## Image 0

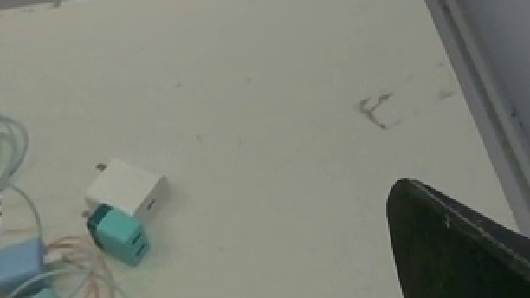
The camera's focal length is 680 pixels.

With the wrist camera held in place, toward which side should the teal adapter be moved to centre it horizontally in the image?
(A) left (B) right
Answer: (B) right
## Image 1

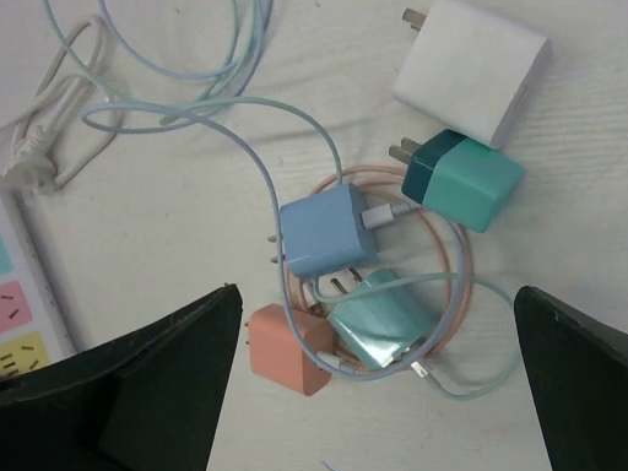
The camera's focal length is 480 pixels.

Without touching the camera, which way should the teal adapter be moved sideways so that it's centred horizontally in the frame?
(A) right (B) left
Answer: (B) left
